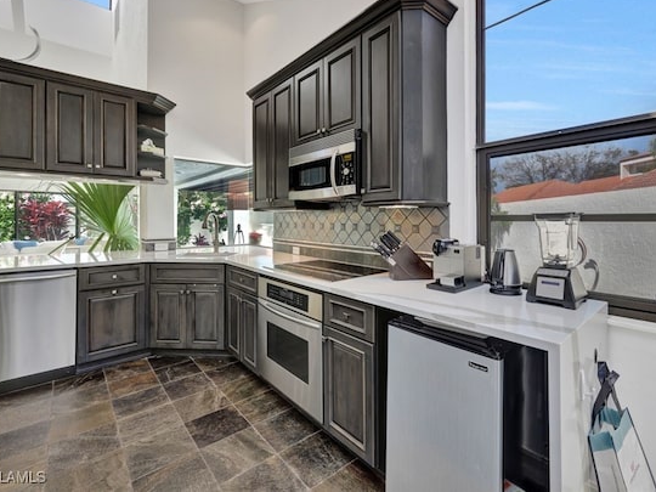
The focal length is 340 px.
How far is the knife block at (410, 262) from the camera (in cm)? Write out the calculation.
Opposite edges: (388, 269), (431, 269)
Real size ≈ 26.0 cm
Size in pixels = 431 - 388 = 43 px
Depth = focal length · real size / size in pixels = 340 · 26.0 / 43 = 205.6 cm
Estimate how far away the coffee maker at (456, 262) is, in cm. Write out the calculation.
Opposite edges: (432, 266), (485, 266)
Real size ≈ 28.4 cm
Size in pixels = 485 - 432 = 53 px
Depth = focal length · real size / size in pixels = 340 · 28.4 / 53 = 182.2 cm
